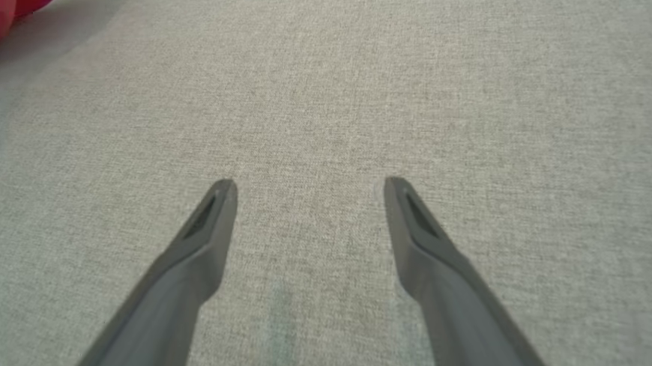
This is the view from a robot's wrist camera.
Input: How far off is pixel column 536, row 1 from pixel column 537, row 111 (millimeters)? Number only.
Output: 93
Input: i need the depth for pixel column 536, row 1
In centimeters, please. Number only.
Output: 22.2
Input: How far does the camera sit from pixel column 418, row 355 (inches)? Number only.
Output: 5.2
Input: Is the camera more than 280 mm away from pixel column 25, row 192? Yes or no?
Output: no
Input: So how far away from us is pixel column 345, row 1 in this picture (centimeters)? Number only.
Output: 25.5
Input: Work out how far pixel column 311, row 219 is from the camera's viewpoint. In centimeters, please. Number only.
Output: 16.4
